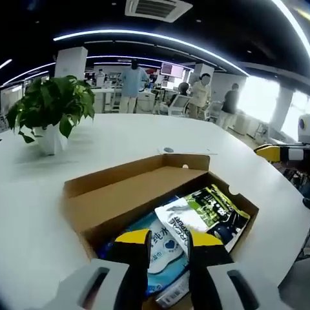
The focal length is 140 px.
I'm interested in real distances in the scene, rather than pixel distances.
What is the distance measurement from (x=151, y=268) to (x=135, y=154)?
385 mm

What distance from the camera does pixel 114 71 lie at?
16.687ft

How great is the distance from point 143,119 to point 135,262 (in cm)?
87.1

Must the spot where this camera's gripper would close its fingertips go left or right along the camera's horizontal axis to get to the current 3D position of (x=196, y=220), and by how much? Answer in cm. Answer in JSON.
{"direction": "right", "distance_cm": 5.5}

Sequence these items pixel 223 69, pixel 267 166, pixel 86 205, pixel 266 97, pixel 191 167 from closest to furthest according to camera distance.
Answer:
pixel 86 205 → pixel 191 167 → pixel 267 166 → pixel 266 97 → pixel 223 69

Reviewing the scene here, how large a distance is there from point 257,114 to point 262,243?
4.726 m

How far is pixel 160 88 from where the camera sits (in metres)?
2.969

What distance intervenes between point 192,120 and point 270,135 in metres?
2.160

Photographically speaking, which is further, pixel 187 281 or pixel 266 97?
pixel 266 97

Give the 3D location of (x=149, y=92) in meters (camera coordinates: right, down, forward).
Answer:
(-0.159, -1.367, 2.769)

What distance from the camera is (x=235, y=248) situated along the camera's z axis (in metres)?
0.152

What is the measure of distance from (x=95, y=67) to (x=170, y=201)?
6.662 meters

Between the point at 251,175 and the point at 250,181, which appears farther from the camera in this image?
the point at 251,175

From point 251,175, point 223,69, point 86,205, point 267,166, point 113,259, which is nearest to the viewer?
point 113,259

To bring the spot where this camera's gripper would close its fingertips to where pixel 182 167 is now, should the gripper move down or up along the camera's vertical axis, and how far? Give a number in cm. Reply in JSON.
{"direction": "up", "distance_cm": 2.7}

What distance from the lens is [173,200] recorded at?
23.1 centimetres

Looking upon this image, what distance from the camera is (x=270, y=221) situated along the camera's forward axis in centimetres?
26.3

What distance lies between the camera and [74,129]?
0.632 meters

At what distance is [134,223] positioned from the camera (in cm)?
20.2

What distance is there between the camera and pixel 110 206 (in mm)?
199

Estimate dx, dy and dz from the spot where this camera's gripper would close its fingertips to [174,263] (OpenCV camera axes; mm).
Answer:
(15, 102, 37)

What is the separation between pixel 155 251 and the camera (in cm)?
16.8

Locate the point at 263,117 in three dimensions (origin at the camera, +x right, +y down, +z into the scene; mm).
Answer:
(3424, -1314, 3258)

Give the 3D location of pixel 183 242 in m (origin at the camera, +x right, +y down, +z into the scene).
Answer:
(0.038, 0.125, 0.165)

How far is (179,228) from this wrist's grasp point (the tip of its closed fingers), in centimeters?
8.6

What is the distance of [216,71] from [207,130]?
5.392m

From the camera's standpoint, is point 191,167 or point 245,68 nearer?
point 191,167
